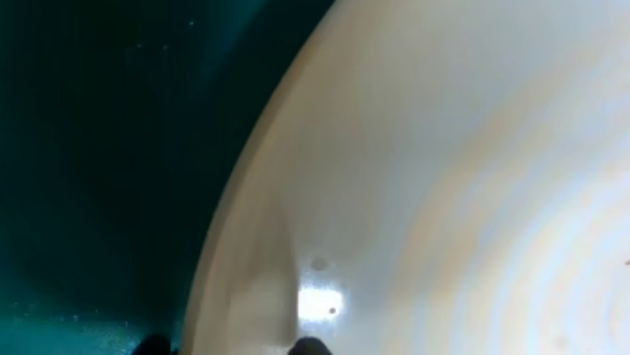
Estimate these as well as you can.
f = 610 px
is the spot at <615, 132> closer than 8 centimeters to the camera No.
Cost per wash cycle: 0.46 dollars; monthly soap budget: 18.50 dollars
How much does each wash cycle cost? 0.46 dollars
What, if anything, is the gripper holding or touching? Seemingly the plate's rim, between its tips
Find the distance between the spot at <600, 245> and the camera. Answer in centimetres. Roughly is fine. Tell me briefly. 11 centimeters or so.
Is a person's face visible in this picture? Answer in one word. No
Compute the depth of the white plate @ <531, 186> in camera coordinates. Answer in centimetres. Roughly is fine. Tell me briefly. 11 centimeters, roughly.
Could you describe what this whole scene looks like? A large, shiny, off-white round dish that looks like a plate fills most of the view, with faint cream-colored curved bands and a bright light reflection. To its left is a dark teal surface with a few pale specks. Two dark tips, probably the gripper's, poke in at the bottom edge.
